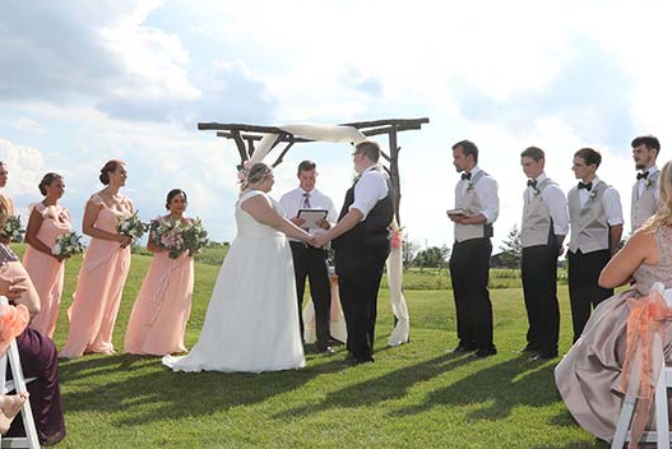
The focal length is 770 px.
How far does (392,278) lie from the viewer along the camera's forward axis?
1070 cm

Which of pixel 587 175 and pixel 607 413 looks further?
pixel 587 175

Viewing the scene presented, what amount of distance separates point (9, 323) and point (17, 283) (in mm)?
479

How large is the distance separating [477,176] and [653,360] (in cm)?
524

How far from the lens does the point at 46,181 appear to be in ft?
31.0

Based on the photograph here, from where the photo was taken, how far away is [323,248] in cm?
945

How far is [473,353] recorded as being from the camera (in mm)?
9691

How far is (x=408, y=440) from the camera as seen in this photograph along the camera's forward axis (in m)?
5.31

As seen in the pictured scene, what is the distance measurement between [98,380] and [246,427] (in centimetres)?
267

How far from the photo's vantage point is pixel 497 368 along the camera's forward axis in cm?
851

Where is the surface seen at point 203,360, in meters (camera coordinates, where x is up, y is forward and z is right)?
(-1.46, 8.24, -1.43)

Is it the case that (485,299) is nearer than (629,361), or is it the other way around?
(629,361)

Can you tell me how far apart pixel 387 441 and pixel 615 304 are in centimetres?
183

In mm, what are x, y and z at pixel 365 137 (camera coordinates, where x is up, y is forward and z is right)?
(1502, 13257, 501)

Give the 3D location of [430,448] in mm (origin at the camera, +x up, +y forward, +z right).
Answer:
(-1479, 5106, 622)

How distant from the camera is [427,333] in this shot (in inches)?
480

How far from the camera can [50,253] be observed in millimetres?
9226

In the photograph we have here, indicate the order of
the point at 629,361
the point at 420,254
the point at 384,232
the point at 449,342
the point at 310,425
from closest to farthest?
the point at 629,361
the point at 310,425
the point at 384,232
the point at 449,342
the point at 420,254

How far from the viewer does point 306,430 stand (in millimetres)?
5643

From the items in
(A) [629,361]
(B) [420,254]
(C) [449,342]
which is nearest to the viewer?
(A) [629,361]

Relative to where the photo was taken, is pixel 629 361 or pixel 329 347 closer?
pixel 629 361

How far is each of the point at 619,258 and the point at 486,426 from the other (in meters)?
1.61

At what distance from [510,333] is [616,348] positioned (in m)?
7.52
